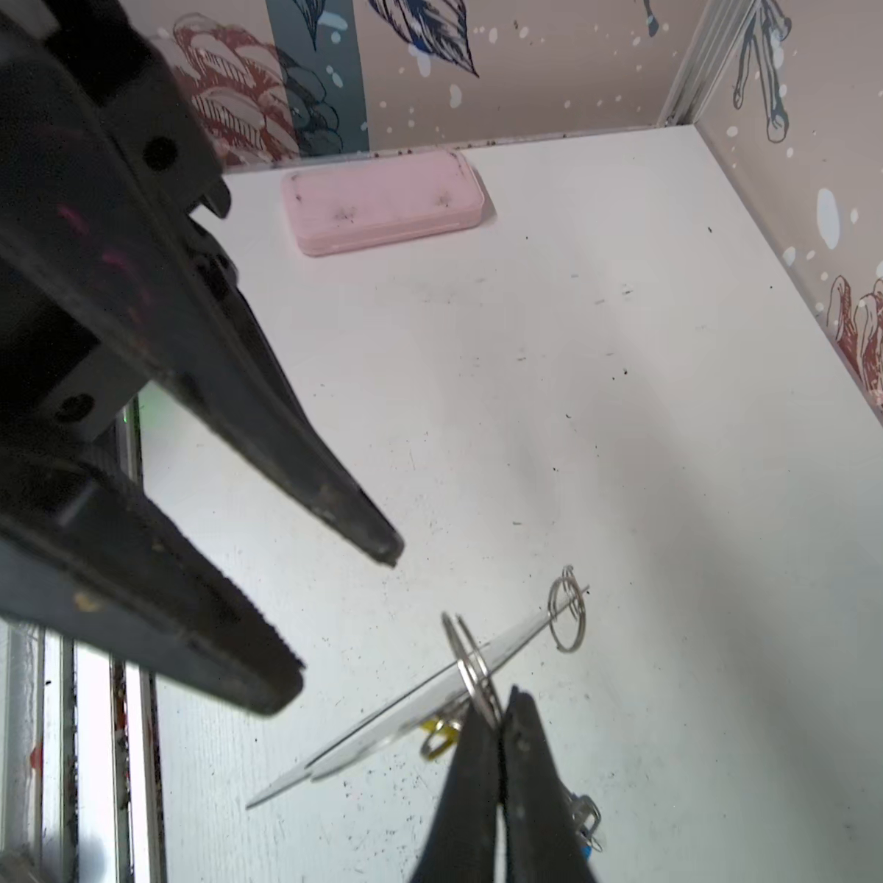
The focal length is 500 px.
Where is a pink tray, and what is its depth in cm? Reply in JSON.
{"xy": [386, 203], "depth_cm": 52.0}
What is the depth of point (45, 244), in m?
0.062
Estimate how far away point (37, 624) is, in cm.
6.1
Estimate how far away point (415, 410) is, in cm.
46.2
